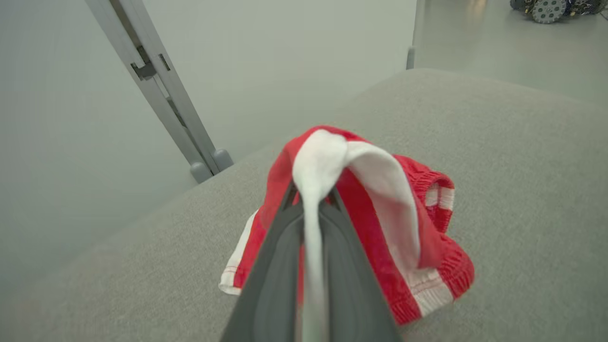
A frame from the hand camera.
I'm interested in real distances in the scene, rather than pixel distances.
**Question:** distance between the spot at (545,200) and the spot at (85,326)?
**Answer:** about 48.9 cm

**Question:** Please report the distance between the lens and the spot at (490,73).
**Answer:** about 148.3 cm

**Question:** From this vantage point, how far off is the spot at (129,261)?
**Answer:** about 25.9 cm

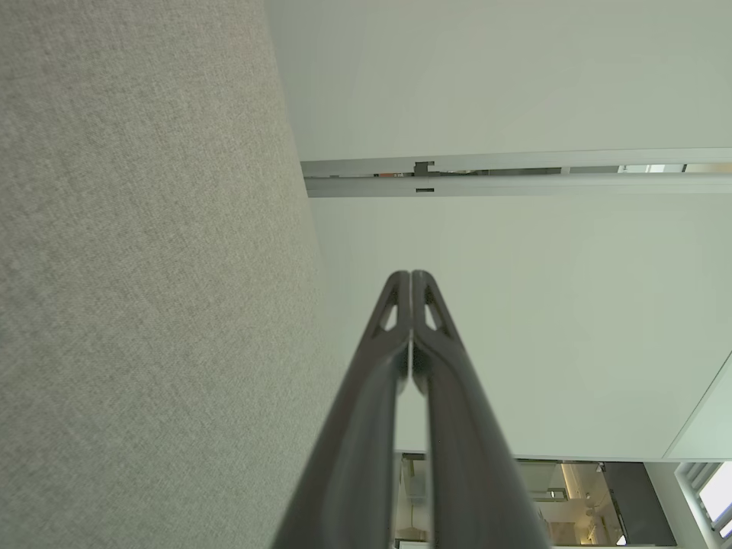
**Question:** distance between the spot at (515,371) and the spot at (579,305)?
**Answer:** about 24.0 cm

**Question:** Please report the distance between the lens and the spot at (461,108).
**Answer:** about 59.3 cm

**Question:** From this vantage point, how far off is the spot at (19,491)?
**Answer:** about 12.9 cm

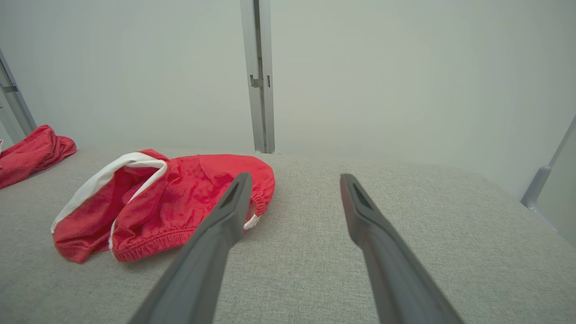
**Question:** distance between the spot at (303,275) and the spot at (290,33)?
**Answer:** about 63.9 cm

**Question:** Please report the distance between the lens and the spot at (320,182).
**Answer:** about 37.4 cm

**Question:** From this vantage point, how far off is the spot at (132,169)?
**Answer:** about 25.1 cm

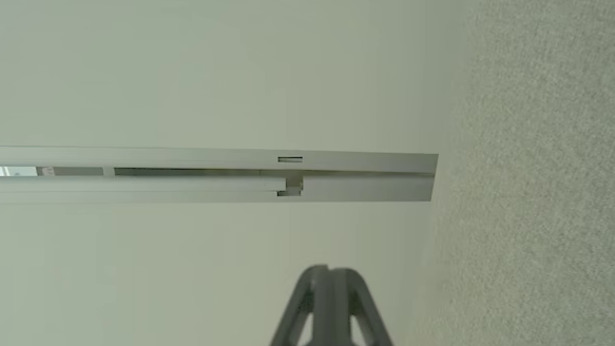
**Question:** distance between the spot at (258,7) and the spot at (295,96)?
**Answer:** about 10.0 cm

**Question:** Please report the distance between the lens and the spot at (203,29).
**Answer:** about 54.8 cm

**Question:** From this vantage point, how far off is the spot at (59,18)?
**Answer:** about 53.4 cm

